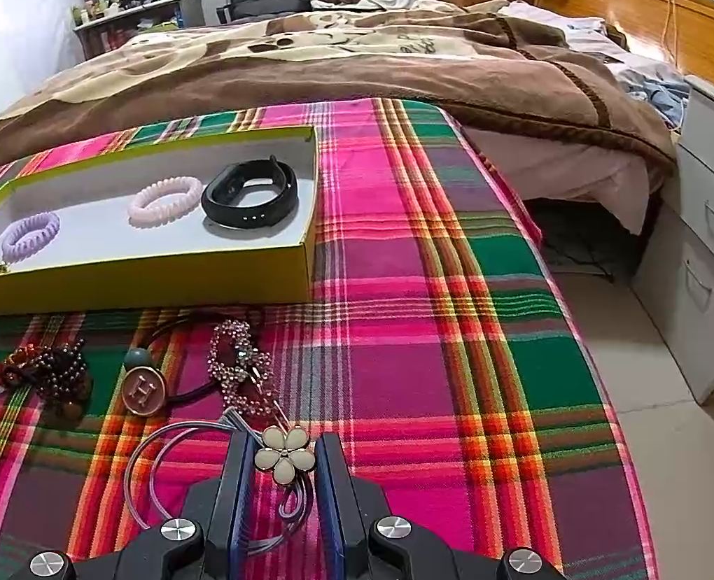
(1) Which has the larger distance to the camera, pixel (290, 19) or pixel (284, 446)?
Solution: pixel (290, 19)
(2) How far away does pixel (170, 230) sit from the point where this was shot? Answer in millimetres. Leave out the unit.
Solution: 248
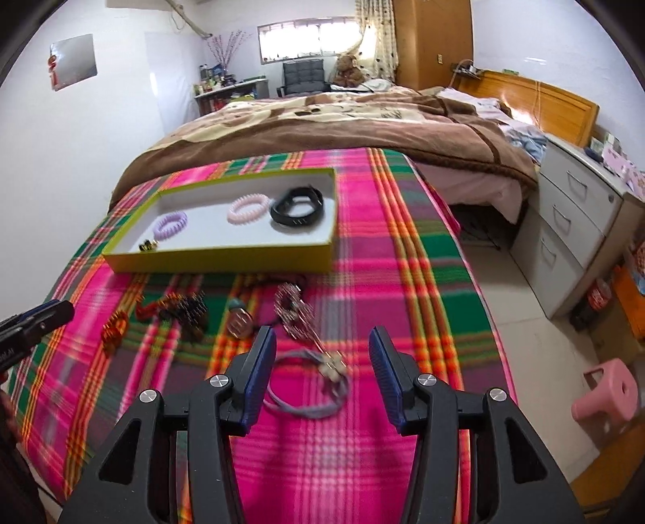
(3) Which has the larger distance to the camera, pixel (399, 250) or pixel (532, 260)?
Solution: pixel (532, 260)
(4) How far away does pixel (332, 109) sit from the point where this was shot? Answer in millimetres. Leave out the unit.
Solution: 950
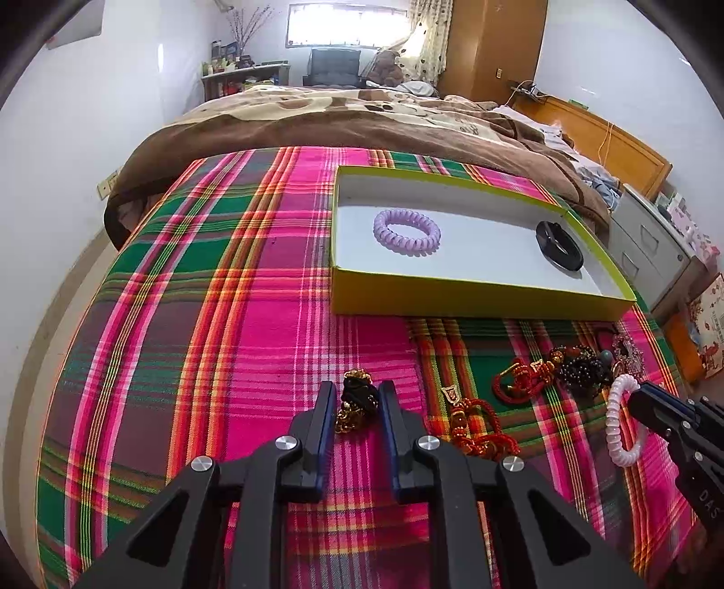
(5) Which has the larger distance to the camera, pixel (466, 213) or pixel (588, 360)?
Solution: pixel (466, 213)
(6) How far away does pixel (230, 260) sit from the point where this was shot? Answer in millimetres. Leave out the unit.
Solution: 183
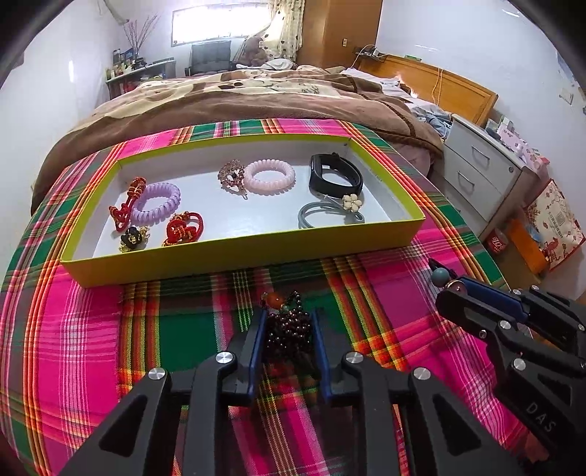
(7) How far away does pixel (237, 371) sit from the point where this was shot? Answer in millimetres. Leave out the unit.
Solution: 74
